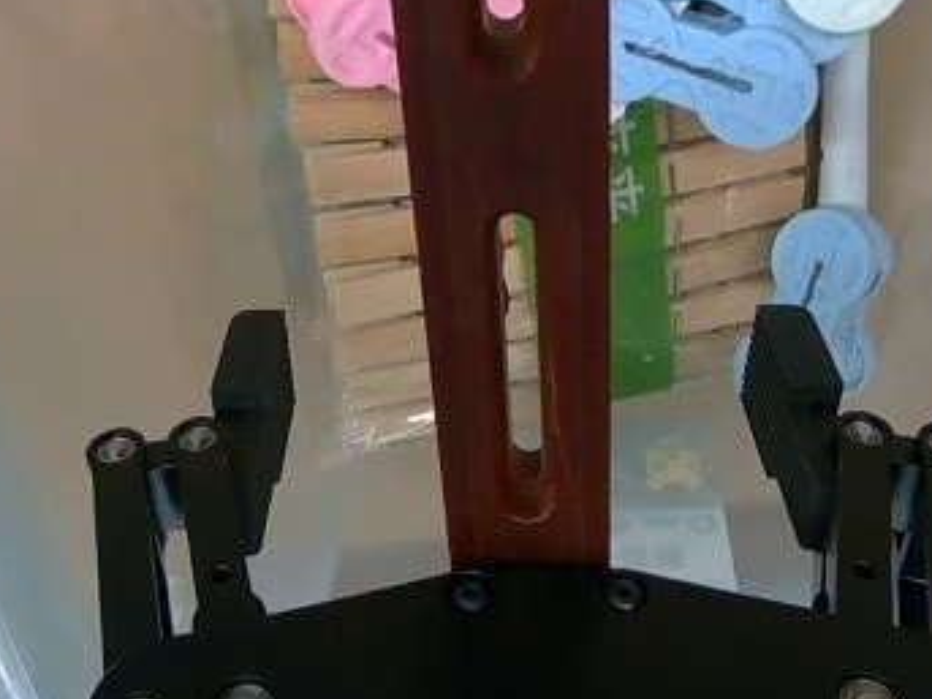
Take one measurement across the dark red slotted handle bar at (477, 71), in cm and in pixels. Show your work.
Actual size: about 2.0 cm
Opposite edges: (400, 72), (607, 70)
Size in the image = sqrt((607 - 400)^2 + (72 - 70)^2) = 207 px
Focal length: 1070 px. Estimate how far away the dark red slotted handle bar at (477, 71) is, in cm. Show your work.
Depth = focal length * actual size / size in the image = 1070 * 2.0 / 207 = 10.3 cm
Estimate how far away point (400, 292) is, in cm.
25.3
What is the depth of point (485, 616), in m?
0.121
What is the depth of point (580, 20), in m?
0.100
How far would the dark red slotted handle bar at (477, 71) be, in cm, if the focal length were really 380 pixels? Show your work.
Depth = focal length * actual size / size in the image = 380 * 2.0 / 207 = 3.7 cm
